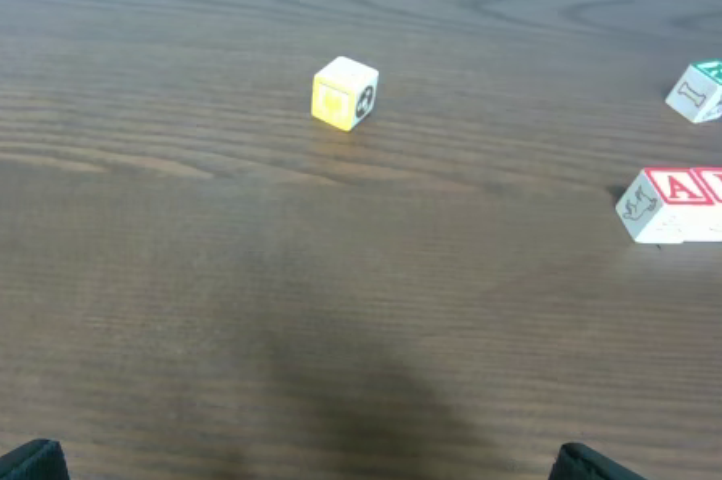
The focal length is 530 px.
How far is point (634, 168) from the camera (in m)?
0.338
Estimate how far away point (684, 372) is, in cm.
24.6
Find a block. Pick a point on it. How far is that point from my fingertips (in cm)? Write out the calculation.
Where the fingertips would meet: pixel (298, 469), depth ~ 9.5 cm
Block: pixel (348, 79), depth ~ 32.0 cm
Ahead = object depth - fingertip depth = 32.0 - 9.5 = 22.5 cm
Right of the fingertips ~ 2.9 cm
Down from the fingertips ~ -15.9 cm
Total distance = sqrt(ahead**2 + right**2 + down**2) = sqrt(22.5**2 + 2.9**2 + (-15.9)**2) = 27.7 cm
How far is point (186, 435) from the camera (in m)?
0.210
